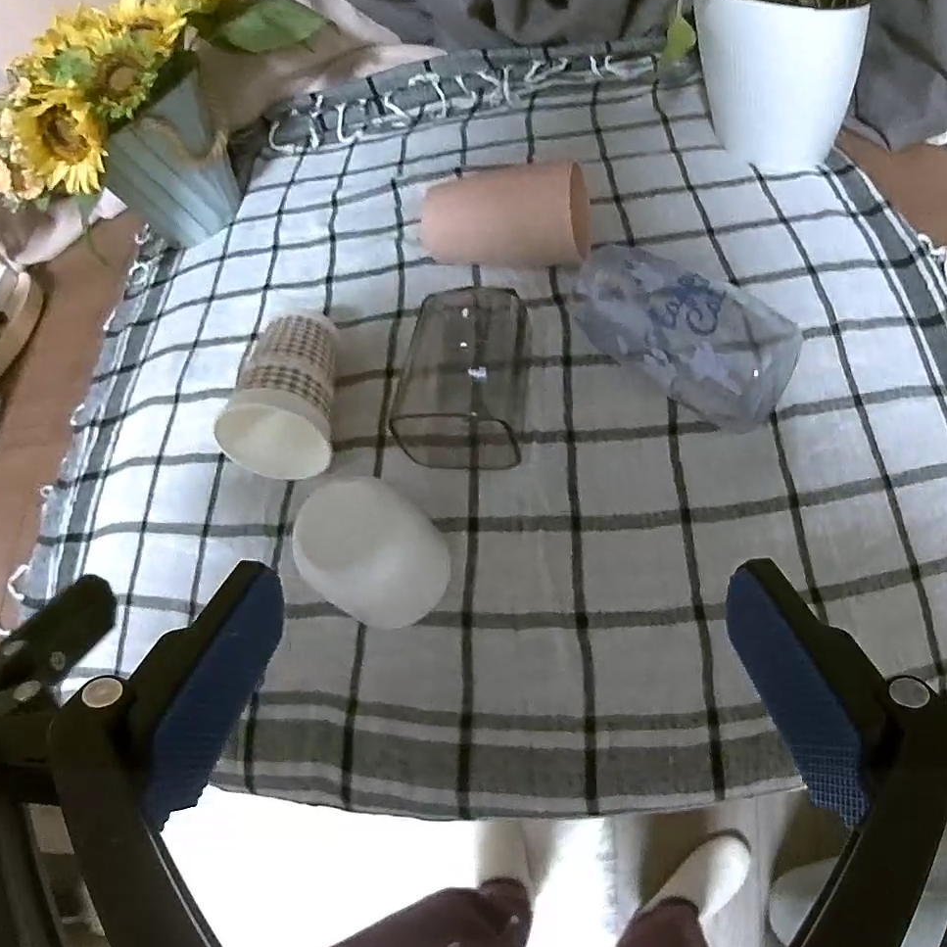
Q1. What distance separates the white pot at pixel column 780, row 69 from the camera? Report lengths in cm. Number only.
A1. 35.0

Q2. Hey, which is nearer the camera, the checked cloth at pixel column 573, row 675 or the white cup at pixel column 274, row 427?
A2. checked cloth

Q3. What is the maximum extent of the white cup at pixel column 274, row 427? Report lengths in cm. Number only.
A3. 10.1

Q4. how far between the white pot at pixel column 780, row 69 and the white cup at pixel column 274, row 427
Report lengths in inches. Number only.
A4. 16.3

